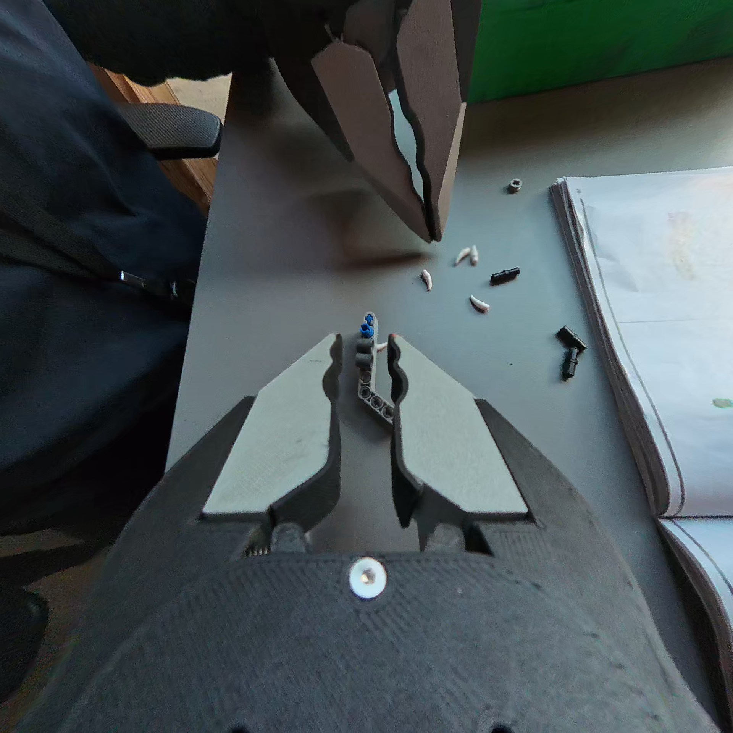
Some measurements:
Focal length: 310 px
1. Please report the distance between the lens and the green bin at (595,39).
The camera is 19.5 centimetres from the green bin at (595,39).
2. checking depth order, the grey table at (278,278) or the bent grey beam at (367,382) nearer the camera?
The bent grey beam is nearer the lens.
3. Which of the two, the point at (625,544) or the point at (309,478), is further from the camera?
It's the point at (625,544).
4. Would you say the point at (669,328) or the point at (464,428) is farther from the camera?
The farther one is the point at (669,328).
5. Which is the closer of the two, the point at (719,164) or the point at (430,89)?
Going with the point at (430,89).
6. please estimate depth for the point at (527,429)
I'd estimate 15.5 centimetres.
